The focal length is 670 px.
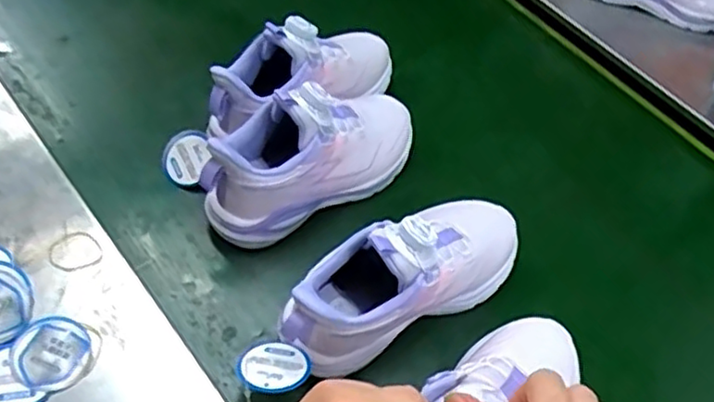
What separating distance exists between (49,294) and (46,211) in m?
0.077

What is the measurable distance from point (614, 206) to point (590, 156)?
0.061m

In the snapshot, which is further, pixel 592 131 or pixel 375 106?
pixel 592 131

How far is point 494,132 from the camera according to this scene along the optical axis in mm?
668

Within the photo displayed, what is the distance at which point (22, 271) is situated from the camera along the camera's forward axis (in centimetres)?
46.6

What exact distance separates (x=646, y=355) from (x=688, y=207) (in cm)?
18.2

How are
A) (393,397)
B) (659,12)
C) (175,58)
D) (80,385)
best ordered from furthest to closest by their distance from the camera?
(659,12) → (175,58) → (80,385) → (393,397)

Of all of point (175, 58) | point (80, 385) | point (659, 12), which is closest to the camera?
point (80, 385)

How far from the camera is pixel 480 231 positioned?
532 mm

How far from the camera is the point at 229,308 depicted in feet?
1.718

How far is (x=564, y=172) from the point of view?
65.3 centimetres

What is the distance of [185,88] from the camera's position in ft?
2.207

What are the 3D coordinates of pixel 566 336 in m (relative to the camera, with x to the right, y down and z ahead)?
(0.159, 0.103, 0.496)

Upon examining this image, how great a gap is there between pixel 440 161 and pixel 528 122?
12.1 cm

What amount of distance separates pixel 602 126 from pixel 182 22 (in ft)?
1.470

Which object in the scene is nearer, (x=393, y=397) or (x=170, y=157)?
(x=393, y=397)

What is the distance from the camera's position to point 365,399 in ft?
1.112

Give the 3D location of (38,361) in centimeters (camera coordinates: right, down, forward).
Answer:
(-20.9, 10.6, 44.1)

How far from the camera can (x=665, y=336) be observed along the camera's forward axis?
56.4 centimetres

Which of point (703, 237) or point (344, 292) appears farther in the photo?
point (703, 237)

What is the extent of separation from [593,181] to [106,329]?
0.463m

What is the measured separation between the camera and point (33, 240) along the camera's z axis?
19.64 inches

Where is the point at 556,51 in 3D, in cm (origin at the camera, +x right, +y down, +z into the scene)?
(22.8, -17.1, 75.9)
